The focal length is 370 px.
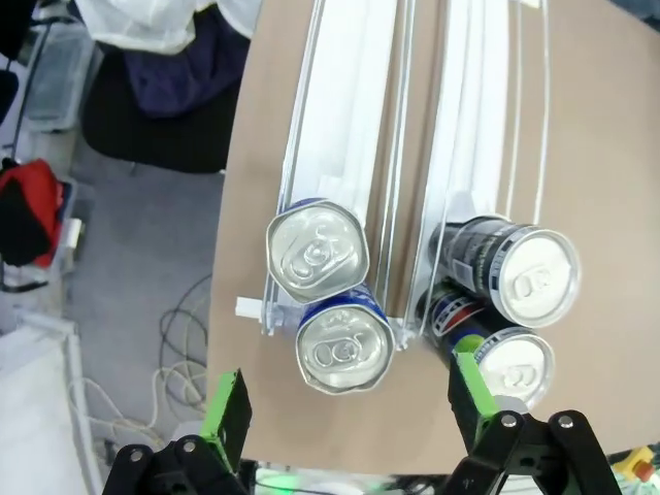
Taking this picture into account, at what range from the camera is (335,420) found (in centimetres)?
34.9

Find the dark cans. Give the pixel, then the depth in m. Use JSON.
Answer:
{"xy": [521, 269], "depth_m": 0.182}

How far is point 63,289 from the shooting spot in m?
1.25

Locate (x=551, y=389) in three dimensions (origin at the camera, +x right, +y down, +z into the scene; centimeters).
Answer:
(24.0, 13.8, 35.7)

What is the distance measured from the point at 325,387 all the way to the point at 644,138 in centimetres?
44.6

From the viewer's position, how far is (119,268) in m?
1.25

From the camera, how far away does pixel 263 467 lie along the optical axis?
0.50m

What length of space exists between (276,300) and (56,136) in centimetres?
149.3

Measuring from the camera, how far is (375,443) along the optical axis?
356mm

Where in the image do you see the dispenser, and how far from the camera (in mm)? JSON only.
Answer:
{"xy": [351, 102], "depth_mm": 300}

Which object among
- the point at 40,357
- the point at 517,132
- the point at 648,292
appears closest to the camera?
the point at 517,132

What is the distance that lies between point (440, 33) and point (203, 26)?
0.65m

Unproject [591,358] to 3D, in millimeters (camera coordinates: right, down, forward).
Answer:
(294, 106, 354)

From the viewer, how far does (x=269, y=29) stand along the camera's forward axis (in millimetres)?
290

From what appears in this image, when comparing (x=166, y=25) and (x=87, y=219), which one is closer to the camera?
(x=166, y=25)

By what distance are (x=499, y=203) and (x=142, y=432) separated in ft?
5.27

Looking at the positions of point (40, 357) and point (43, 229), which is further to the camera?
point (40, 357)

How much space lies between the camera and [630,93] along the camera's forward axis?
0.31 meters

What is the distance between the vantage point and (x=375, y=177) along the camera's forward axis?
313mm
